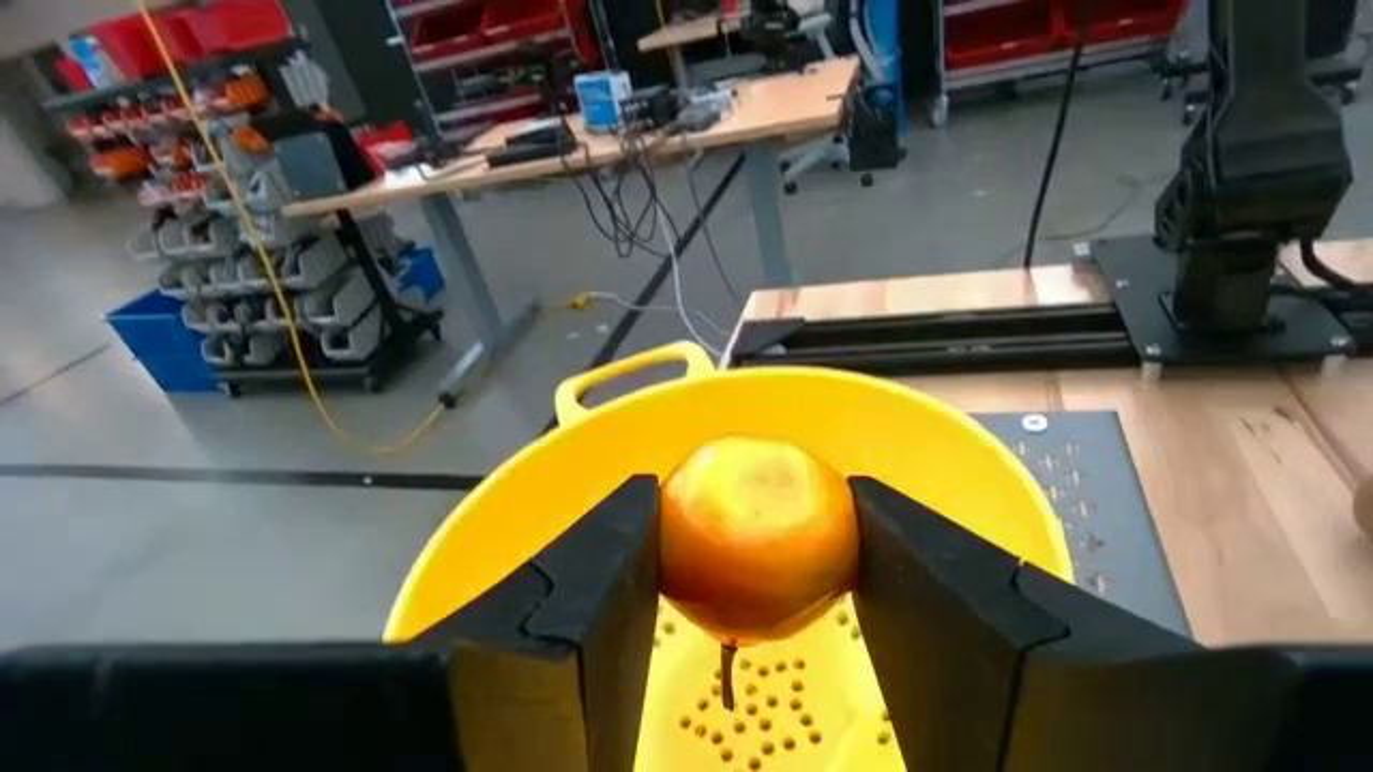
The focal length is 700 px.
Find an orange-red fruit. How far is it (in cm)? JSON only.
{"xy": [760, 522], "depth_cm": 9.0}
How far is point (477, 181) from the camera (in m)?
1.96
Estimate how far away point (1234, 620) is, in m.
0.34
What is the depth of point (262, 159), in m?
2.27
